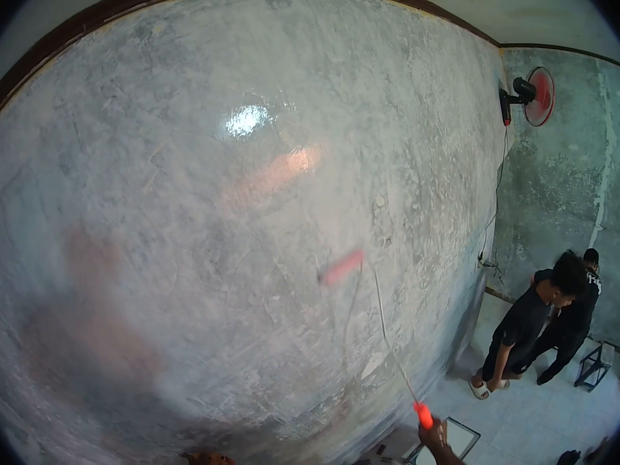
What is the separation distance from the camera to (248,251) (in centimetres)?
37.4

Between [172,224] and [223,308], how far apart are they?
16.6 cm

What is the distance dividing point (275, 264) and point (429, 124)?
0.554m

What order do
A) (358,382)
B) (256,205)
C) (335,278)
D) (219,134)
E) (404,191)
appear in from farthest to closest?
(358,382)
(404,191)
(335,278)
(256,205)
(219,134)

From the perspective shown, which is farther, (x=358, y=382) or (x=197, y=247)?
(x=358, y=382)

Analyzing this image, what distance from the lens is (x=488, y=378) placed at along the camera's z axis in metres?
0.974

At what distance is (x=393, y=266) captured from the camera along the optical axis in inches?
23.98

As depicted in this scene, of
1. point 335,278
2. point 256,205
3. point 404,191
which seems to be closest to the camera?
point 256,205

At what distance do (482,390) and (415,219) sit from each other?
80.60 inches

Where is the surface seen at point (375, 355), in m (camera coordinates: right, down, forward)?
(0.221, 0.416, 0.706)

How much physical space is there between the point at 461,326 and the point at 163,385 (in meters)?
1.693

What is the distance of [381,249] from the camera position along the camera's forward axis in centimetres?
55.6

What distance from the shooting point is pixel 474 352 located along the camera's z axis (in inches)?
76.95

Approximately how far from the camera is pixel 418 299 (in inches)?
29.95

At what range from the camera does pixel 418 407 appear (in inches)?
17.06

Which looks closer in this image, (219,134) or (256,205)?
(219,134)

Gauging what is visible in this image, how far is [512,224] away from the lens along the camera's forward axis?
66.15 inches

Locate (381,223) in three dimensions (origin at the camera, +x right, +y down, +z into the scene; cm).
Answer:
(16.4, -2.1, 53.2)

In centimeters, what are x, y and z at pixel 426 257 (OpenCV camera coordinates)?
(38.0, 8.0, 70.9)

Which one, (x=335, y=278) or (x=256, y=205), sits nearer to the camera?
(x=256, y=205)

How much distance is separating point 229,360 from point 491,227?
4.915ft

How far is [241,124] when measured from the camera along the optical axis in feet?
1.025

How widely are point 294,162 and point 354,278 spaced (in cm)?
29.3
